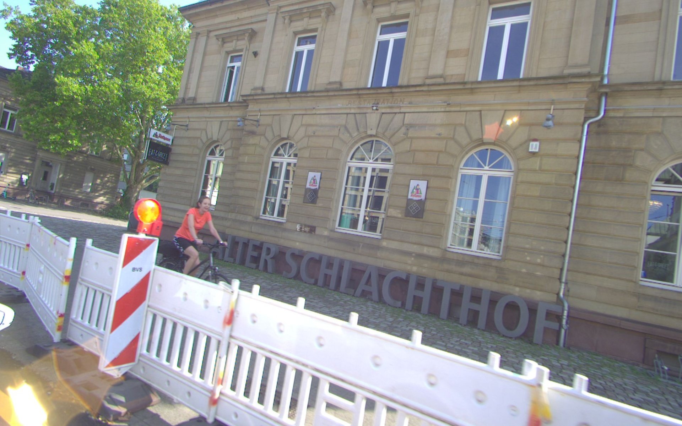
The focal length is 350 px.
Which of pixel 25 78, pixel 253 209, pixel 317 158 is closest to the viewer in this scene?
pixel 317 158

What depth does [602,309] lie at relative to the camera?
25.3ft

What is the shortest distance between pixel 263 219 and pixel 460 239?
6.49 metres

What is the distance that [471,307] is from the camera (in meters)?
8.02

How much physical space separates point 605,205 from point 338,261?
6.51 m

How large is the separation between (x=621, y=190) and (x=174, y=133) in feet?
53.0

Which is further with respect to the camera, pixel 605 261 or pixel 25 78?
pixel 25 78

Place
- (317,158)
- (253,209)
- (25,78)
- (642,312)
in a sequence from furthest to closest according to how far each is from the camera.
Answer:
1. (25,78)
2. (253,209)
3. (317,158)
4. (642,312)

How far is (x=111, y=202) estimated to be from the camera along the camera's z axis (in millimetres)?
39634

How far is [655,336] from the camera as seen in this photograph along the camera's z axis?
23.7 ft

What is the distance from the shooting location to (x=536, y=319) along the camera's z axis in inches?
304

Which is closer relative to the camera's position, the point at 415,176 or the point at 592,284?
the point at 592,284

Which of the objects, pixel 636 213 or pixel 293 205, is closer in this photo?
pixel 636 213

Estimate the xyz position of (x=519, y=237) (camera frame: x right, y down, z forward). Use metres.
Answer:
(4.16, 0.34, 8.24)

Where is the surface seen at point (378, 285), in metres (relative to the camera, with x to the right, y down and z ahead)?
(0.96, 1.62, 9.31)

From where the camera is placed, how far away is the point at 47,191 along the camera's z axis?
117 ft

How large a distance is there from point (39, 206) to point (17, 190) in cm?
740

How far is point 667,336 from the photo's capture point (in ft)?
23.2

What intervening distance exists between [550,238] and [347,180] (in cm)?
583

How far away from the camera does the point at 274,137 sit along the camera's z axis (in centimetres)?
1228

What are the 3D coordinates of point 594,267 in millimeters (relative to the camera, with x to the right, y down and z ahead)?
(5660, 973, 7880)

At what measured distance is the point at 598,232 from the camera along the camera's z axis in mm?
7930

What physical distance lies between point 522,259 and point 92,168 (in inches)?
1704
